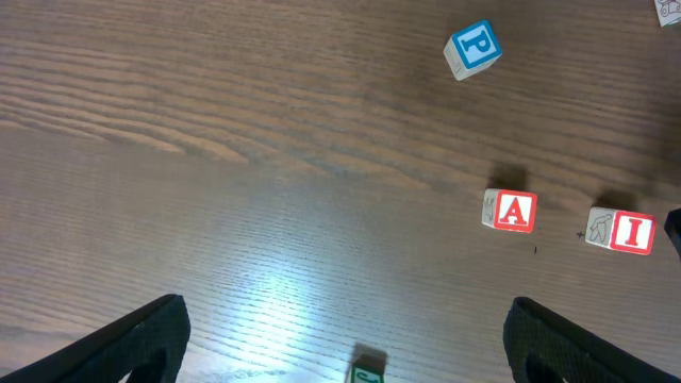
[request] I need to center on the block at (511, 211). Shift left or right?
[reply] right
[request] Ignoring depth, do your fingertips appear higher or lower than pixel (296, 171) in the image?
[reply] lower
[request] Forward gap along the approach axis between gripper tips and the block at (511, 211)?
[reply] 15.7 centimeters
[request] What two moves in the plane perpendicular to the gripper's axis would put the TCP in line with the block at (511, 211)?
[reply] 12.7 centimeters right, 5.5 centimeters down
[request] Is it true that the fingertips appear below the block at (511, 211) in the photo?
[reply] yes
